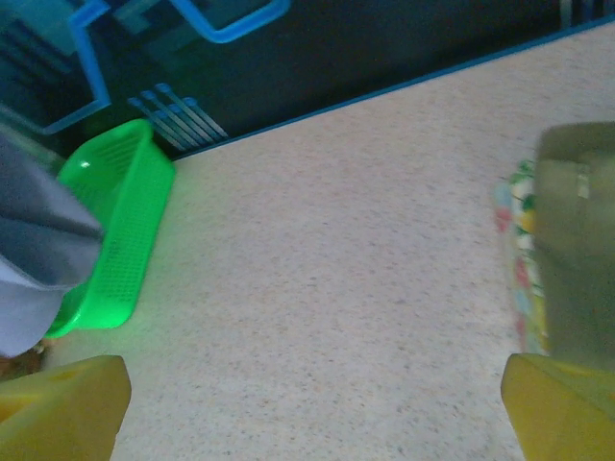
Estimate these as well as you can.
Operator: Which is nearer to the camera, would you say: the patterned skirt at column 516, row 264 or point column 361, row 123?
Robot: The patterned skirt at column 516, row 264, by the look of it.
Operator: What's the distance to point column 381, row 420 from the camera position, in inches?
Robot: Roughly 13 in.
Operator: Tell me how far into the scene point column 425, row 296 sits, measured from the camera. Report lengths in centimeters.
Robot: 36 cm.
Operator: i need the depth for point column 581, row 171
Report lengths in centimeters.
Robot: 26 cm, roughly.
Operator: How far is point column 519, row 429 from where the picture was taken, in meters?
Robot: That's 0.09 m.
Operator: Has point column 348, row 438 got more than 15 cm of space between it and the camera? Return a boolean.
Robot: True
